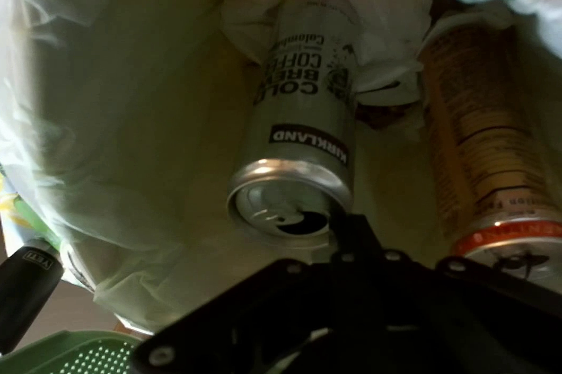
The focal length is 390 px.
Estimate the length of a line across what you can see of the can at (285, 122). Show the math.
Actual span: about 4.9 cm
Opposite edges: (249, 121), (354, 125)
Span in the image = sqrt((354 - 249)^2 + (125 - 121)^2) = 105 px
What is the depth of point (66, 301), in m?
1.290
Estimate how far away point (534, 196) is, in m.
0.175
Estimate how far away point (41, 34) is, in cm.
12.9
